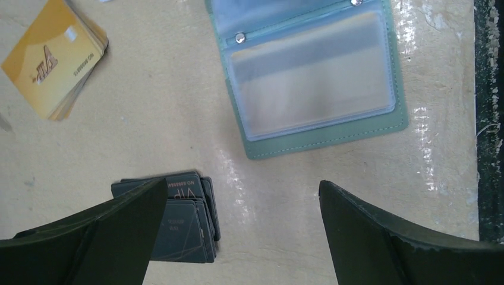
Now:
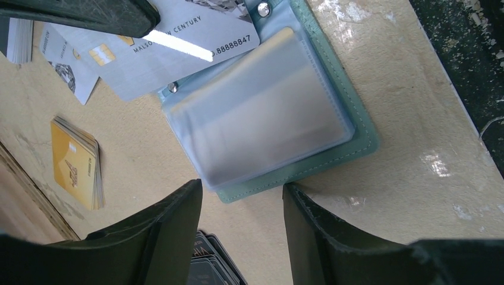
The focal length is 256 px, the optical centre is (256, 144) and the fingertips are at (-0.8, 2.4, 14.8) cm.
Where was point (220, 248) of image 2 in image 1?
[210, 194]
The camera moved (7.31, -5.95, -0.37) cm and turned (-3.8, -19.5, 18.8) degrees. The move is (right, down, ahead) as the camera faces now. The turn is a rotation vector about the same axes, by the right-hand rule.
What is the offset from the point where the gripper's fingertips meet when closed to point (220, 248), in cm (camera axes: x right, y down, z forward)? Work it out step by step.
In image 1: (210, 194)
Lens distortion: small
Corrected for the turn = (210, 194) rotated by (3.8, 19.5, -18.8) degrees = (312, 175)
Disparity in x = 312 − 220 = 92 px
Pixels from centre = 312 − 256 = 56 px
Depth = (focal length × move right − pixels from centre × move ahead) ÷ disparity = (256 × 7.31 − 56 × (-0.37)) ÷ 92 = (1871.36 − (-20.72)) ÷ 92 = 1892.08 ÷ 92 = 20.6 cm
Right of the camera = (x − centre x) × depth ÷ focal length = (220 − 256) × 20.6 ÷ 256 = -2.9 cm
Down from the camera = (y − centre y) × depth ÷ focal length = (248 − 144) × 20.6 ÷ 256 = 8.4 cm
From the fingertips = (right, down, depth) − fingertips = (-2.9, 8.4, 20.6) − (-0.8, 2.4, 14.8) = (-2.1, 6.0, 5.8) cm
Is that point where the fingertips would close? no
